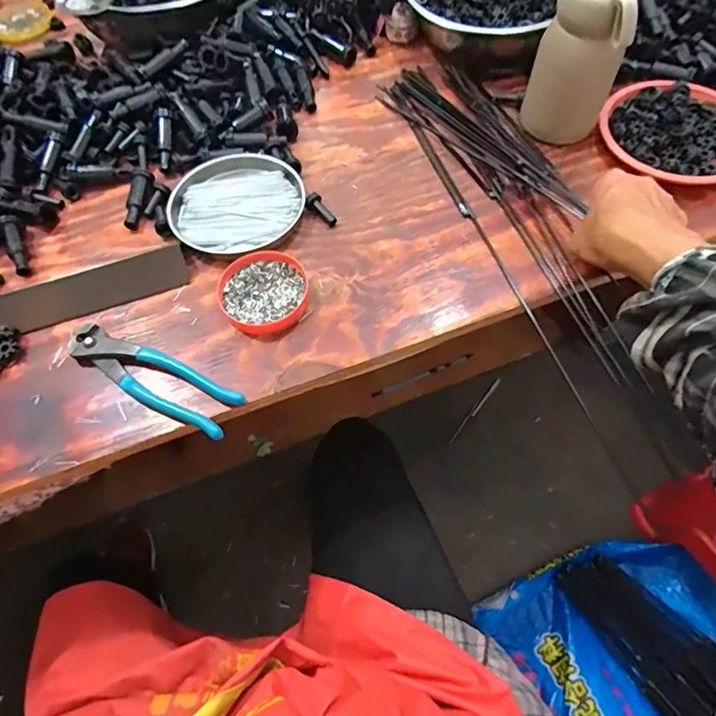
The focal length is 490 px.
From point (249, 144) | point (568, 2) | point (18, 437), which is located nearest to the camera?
point (18, 437)

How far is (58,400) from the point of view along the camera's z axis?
412 mm

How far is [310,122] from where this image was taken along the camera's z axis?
1.880ft

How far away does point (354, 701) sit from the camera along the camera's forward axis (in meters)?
0.349

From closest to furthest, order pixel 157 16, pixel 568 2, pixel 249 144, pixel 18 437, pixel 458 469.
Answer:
pixel 18 437, pixel 568 2, pixel 249 144, pixel 157 16, pixel 458 469

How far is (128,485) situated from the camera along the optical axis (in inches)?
45.97

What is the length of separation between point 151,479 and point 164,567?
0.215 meters

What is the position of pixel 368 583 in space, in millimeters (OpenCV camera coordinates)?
(11, 234, 505)

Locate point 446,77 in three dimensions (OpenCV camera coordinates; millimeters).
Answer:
(108, -340, 591)

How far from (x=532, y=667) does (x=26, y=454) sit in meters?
0.963

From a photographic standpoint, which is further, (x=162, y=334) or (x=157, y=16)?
(x=157, y=16)

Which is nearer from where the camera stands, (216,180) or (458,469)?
(216,180)

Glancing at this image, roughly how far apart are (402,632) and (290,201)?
1.415 feet

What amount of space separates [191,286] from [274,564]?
0.778 metres

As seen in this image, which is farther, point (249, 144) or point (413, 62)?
point (413, 62)

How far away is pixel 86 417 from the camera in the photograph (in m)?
0.400

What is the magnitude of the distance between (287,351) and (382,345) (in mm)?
82

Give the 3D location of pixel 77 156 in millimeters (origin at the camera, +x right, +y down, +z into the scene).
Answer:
(-308, -222, 536)

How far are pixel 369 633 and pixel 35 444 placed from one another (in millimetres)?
336

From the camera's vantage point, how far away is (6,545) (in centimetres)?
108.1

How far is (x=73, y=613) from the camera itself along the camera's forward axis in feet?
1.804

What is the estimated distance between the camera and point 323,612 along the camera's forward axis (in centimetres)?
50.5

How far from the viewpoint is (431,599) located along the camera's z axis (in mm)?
483
